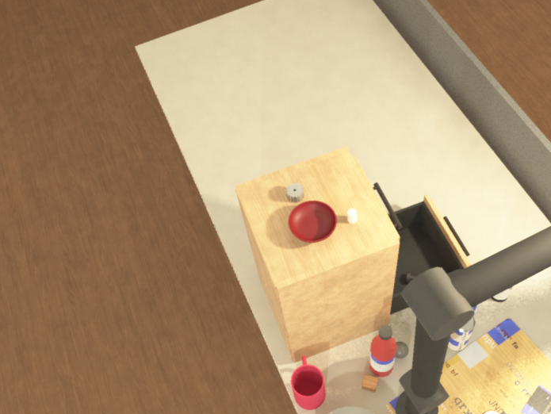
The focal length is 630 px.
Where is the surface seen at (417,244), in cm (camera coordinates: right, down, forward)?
(39.1, 10.4, 173.5)

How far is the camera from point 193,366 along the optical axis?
2.438 metres

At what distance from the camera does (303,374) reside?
1.538 m

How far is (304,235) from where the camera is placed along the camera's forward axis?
50.95 inches

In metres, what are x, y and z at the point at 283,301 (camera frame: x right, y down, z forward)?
(0.016, 0.194, 1.295)

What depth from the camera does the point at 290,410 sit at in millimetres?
2309

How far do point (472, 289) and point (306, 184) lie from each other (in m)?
0.518

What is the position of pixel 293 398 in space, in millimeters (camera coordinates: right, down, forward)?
(45, 473, 1558)

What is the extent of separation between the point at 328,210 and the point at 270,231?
5.02 inches

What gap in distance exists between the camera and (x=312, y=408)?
1.532 meters

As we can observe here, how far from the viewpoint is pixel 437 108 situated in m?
2.008

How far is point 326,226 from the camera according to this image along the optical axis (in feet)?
4.266

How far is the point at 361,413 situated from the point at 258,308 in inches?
15.39

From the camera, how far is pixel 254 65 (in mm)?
2189

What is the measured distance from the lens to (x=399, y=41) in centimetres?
218.3
